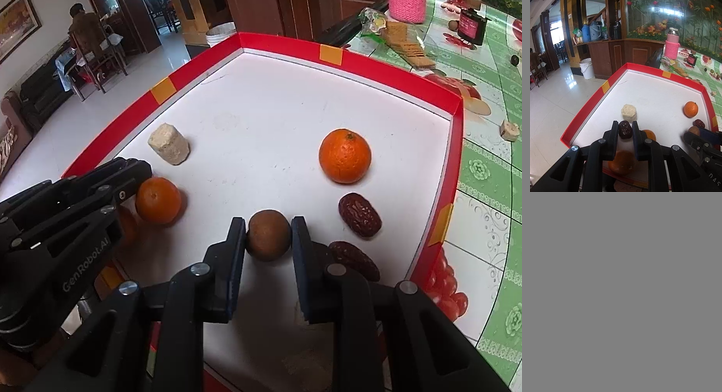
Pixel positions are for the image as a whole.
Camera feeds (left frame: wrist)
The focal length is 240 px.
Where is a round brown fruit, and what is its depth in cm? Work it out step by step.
Location: (269, 235)
Edge pixels: (268, 209), (268, 262)
Apparent span = 262 − 209 = 53 px
True span ≈ 2.7 cm
Distance = focal length × true span / apparent span = 240 × 2.7 / 53 = 12.2 cm
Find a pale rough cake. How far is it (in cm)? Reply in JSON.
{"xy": [170, 143], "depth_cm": 16.6}
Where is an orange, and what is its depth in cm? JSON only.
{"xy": [159, 200], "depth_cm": 13.4}
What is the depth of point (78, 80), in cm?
261.7
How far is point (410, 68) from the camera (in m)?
0.234
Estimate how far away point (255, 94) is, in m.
0.219
